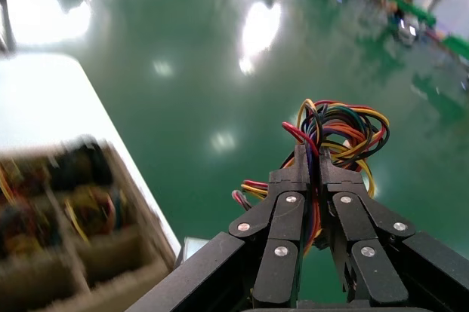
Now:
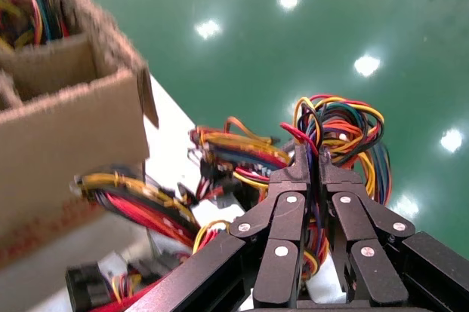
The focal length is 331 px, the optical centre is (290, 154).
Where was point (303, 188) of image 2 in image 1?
on the gripper
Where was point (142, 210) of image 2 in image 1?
out of view
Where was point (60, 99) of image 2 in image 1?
[117, 289]
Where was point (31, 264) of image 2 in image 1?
out of view
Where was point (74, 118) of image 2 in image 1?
[120, 301]
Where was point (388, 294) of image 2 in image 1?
on the gripper
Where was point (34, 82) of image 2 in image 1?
[95, 262]
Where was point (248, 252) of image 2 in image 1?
on the gripper
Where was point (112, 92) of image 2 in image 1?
[151, 280]
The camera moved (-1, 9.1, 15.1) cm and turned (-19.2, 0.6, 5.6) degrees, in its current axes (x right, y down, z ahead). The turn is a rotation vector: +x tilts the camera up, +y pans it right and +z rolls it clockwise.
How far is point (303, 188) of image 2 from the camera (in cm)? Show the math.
Match in image 1: it moves with the camera, so can't triangulate
Estimated depth ≈ 12.7 cm
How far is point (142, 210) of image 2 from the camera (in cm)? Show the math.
Match in image 1: out of view, so can't triangulate
Estimated depth ≈ 25.5 cm
